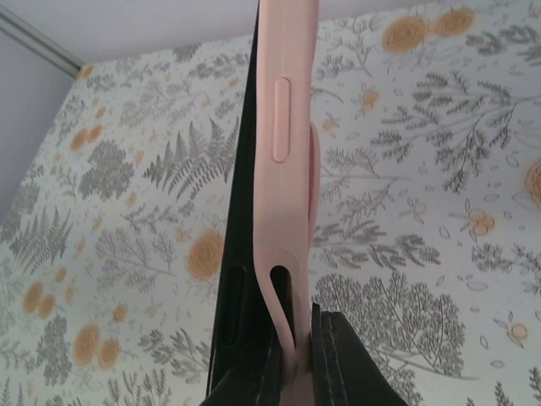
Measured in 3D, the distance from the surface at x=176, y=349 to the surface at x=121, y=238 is 16 cm.
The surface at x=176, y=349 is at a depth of 32 cm.
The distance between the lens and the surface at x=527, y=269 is 20 cm.
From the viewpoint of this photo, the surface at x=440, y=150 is 25 cm away.
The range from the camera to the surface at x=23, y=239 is 56 cm.
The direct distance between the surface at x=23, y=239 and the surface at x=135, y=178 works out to 24 cm.
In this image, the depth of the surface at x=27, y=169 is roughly 68 cm.
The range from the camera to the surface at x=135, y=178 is 45 cm.
